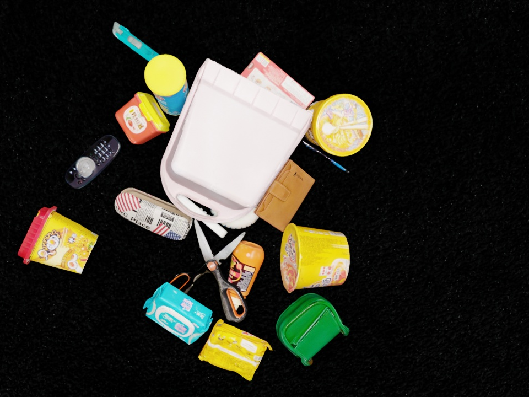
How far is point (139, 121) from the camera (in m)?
1.00
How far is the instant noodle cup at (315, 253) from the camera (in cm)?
102.4
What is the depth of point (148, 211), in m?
0.99
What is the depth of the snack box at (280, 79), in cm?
106.9
